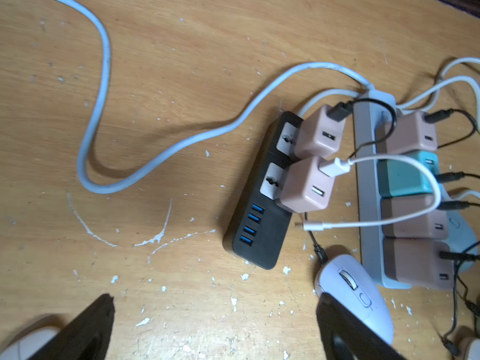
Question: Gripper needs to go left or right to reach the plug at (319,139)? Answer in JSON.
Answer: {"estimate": "right"}

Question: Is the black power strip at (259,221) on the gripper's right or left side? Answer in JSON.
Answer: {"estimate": "right"}

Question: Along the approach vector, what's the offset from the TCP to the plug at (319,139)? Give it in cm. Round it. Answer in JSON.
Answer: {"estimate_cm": 12}

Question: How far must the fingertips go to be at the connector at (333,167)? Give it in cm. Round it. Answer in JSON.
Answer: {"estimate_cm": 14}

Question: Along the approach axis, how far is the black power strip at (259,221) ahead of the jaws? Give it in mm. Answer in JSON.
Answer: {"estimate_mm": 104}

